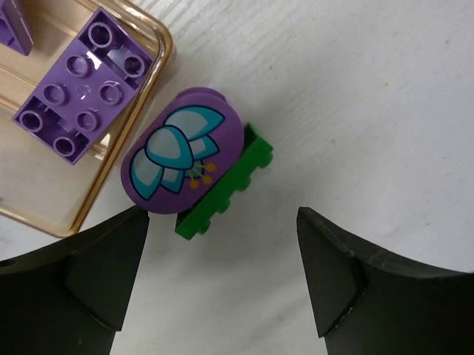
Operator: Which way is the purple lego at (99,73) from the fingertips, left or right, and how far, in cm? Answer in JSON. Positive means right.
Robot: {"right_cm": -5.1}
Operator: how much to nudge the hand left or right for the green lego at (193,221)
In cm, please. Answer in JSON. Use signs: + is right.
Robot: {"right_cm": -1.3}
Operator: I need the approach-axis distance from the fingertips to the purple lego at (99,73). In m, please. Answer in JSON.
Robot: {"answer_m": 0.031}
